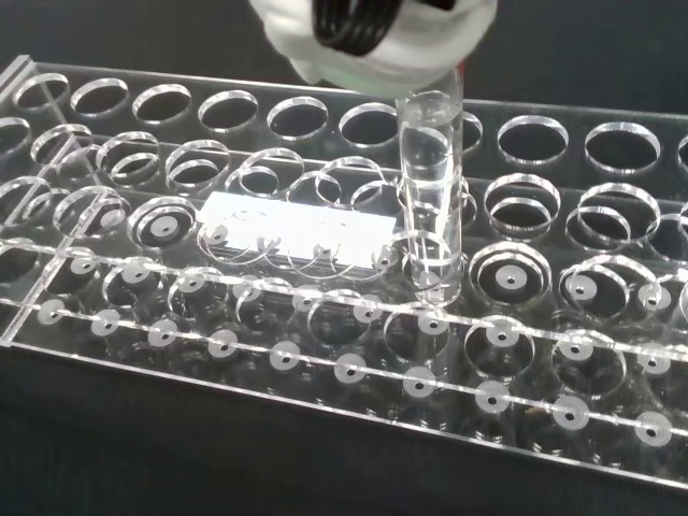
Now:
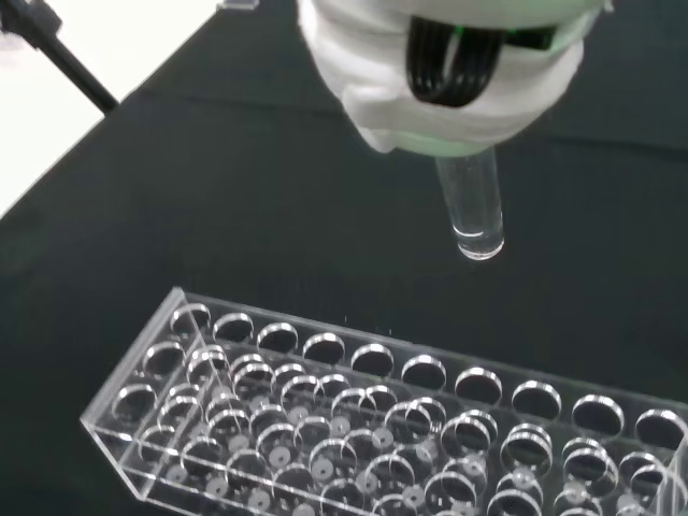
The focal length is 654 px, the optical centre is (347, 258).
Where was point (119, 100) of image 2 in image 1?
out of view
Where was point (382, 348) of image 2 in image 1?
[311, 101]
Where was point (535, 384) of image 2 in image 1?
[529, 119]
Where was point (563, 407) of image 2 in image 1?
[571, 143]
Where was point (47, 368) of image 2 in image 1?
out of view
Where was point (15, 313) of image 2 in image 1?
out of view
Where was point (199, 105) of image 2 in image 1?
out of view
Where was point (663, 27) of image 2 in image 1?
out of view
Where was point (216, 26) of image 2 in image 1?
out of view
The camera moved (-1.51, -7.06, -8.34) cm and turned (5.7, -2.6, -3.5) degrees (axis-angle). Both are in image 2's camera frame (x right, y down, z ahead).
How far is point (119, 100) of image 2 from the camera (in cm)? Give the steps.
Same point in image 1: out of view, so can't triangulate
Depth by eye ≈ 62.8 cm
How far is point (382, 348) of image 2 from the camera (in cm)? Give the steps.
Same point in image 1: (311, 101)
Lens distortion: small
Without the rotation = (311, 101) rotated by (-5.7, 2.6, 3.5) degrees = (349, 168)
Parallax in y = 168 − 348 = -180 px
Pixels from centre = 168 − 258 = -90 px
Depth = (focal length × move down − pixels from centre × move ahead) ÷ parallax = (654 × (-7.06) − (-90) × (-8.34)) ÷ (-180) = (-4617.24 − 750.6) ÷ (-180) = -5367.84 ÷ (-180) = 29.8 cm
